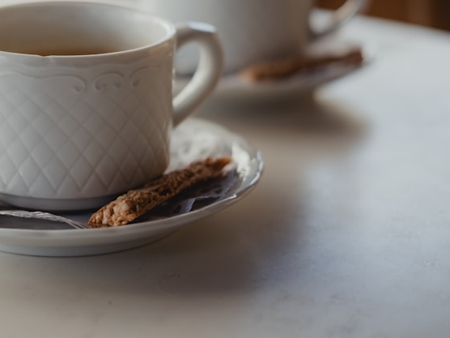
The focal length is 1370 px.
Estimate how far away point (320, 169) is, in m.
0.60
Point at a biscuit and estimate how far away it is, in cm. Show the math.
Location: (158, 192)
Opposite edges: (88, 224), (231, 158)
Size in the image = √((231 - 88)² + (224 - 158)²) = 157 px
Actual size ≈ 5.9 cm
Depth = focal length × actual size / size in the image = 1370 × 5.9 / 157 = 51.5 cm
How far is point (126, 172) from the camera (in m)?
0.53
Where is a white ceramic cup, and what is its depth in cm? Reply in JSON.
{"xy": [67, 100], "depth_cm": 51.1}
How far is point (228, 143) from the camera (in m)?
0.57
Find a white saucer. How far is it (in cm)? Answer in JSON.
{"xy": [39, 236], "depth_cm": 48.1}
